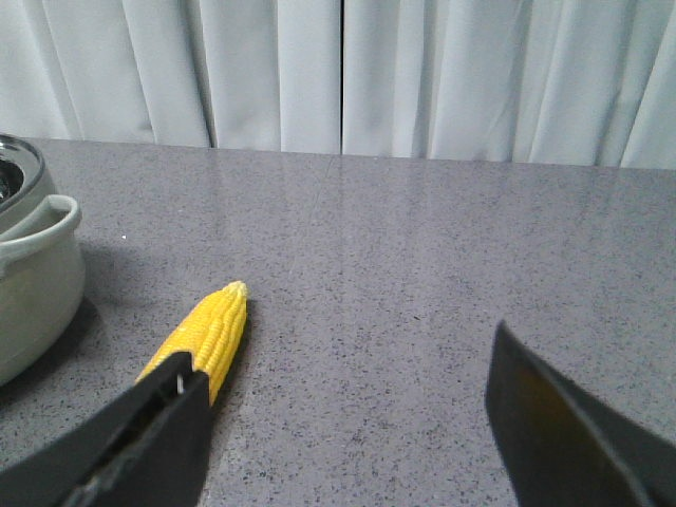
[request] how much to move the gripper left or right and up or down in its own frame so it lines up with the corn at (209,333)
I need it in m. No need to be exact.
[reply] Left: 0.09 m and down: 0.12 m.
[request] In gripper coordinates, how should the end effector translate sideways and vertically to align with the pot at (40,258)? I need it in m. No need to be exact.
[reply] Left: 0.21 m and down: 0.07 m.
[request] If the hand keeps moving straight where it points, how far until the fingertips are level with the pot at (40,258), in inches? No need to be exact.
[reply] 9 in.
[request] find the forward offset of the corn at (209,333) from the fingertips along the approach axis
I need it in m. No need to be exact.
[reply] 0.23 m.
